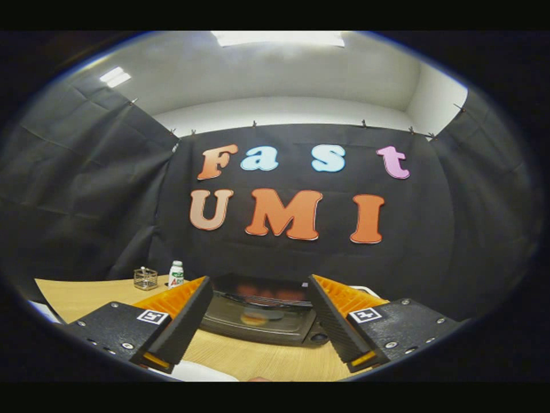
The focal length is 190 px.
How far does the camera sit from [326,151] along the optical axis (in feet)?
2.982

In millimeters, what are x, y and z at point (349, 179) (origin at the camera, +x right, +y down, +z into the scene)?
(363, -149, 852)

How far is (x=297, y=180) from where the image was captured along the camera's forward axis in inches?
35.73

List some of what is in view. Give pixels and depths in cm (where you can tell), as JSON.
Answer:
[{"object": "small clear box", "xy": [145, 278]}, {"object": "wire rack", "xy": [264, 299]}, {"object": "glass door panel", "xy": [232, 329]}, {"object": "little white bottle", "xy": [176, 273], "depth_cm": 59.4}, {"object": "dial", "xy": [318, 337]}]

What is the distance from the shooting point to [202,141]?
112.2 cm

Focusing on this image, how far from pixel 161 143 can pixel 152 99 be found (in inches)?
62.85

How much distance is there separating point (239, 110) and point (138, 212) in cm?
162.6

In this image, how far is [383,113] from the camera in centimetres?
166.2

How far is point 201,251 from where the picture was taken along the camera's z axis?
95.4 cm

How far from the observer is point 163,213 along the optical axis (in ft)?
3.528

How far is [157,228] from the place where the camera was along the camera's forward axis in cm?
107.5

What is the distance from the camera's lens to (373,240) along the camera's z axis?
0.765m

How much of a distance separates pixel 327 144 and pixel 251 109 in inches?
53.79

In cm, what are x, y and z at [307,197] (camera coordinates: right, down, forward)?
(15.5, -4.8, 87.4)

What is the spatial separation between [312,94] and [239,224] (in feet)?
6.271

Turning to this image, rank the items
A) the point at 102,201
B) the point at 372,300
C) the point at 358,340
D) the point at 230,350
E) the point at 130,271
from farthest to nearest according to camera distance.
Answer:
the point at 130,271 > the point at 102,201 > the point at 230,350 > the point at 372,300 > the point at 358,340

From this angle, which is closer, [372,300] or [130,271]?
[372,300]

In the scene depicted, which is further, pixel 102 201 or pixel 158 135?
pixel 158 135
